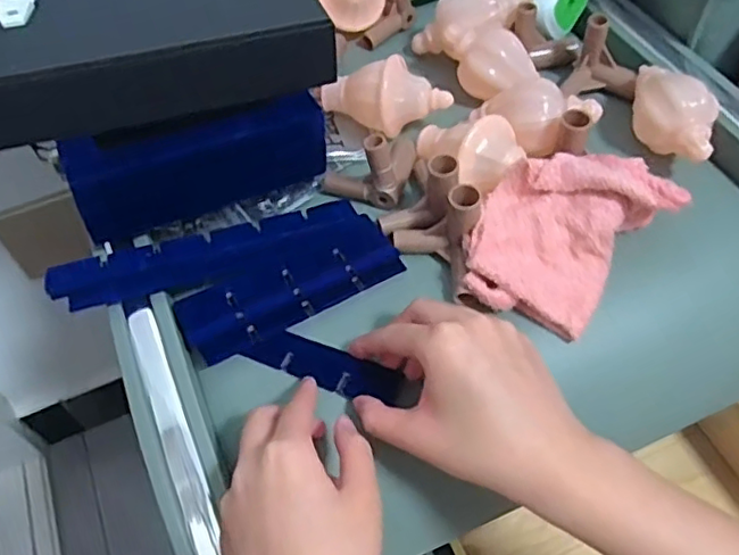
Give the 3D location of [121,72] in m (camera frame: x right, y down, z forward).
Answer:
(-0.140, -0.116, 0.378)

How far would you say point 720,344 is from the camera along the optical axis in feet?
1.558

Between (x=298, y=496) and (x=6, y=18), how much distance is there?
0.322m

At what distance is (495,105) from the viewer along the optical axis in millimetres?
457

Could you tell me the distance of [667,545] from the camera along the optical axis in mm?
279

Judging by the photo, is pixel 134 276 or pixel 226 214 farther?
pixel 226 214

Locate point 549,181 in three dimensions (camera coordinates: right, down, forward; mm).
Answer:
(108, -57, 400)

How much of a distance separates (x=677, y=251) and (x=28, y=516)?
2.495 feet

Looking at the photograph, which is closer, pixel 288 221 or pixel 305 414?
pixel 305 414

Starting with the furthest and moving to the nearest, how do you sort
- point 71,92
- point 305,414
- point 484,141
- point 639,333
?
point 639,333, point 484,141, point 71,92, point 305,414

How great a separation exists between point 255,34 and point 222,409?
0.217 meters

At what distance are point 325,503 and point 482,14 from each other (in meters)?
0.384

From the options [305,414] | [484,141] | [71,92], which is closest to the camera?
[305,414]

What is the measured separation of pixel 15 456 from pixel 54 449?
0.045 metres

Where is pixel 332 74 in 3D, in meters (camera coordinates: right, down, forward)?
(-0.023, -0.127, 0.417)

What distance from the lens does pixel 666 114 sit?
431 millimetres

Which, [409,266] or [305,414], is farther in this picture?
[409,266]

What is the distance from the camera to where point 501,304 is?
38.6cm

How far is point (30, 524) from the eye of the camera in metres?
0.787

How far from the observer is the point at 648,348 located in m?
0.509

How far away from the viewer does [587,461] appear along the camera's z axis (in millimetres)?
300

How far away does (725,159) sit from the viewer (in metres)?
0.447

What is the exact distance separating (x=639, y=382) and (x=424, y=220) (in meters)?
0.229
